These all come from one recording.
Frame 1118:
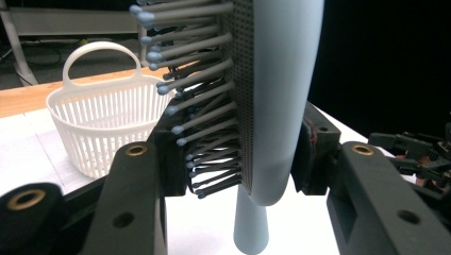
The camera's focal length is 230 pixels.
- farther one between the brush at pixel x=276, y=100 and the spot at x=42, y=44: the spot at x=42, y=44
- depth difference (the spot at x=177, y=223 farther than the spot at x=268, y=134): 0.19 metres
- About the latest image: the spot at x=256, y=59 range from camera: 0.06 metres
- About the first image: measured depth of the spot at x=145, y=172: 0.07 metres
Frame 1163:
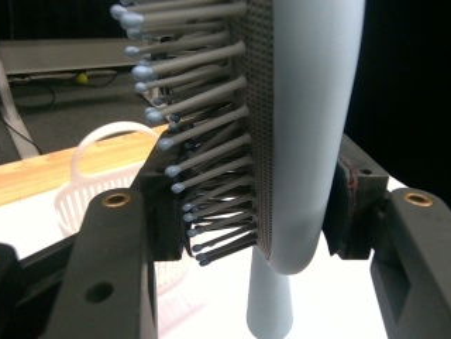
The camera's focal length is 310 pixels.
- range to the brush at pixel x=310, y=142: 0.07 metres
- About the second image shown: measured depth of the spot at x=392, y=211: 0.08 metres
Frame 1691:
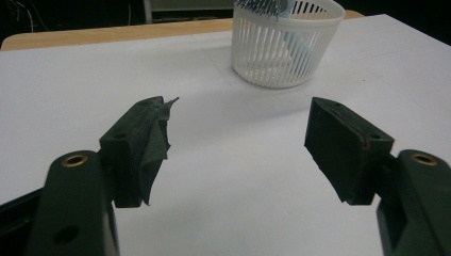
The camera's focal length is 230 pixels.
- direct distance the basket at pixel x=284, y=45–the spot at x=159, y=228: 0.23 metres
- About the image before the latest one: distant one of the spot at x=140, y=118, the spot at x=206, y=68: the spot at x=140, y=118
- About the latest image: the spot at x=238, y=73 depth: 0.32 metres
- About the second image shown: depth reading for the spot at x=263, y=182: 0.08 metres
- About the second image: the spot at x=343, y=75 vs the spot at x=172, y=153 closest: the spot at x=343, y=75
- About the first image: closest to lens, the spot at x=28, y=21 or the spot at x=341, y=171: the spot at x=341, y=171
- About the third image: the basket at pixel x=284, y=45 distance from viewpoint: 0.26 metres
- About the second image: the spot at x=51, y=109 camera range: 1.65 metres
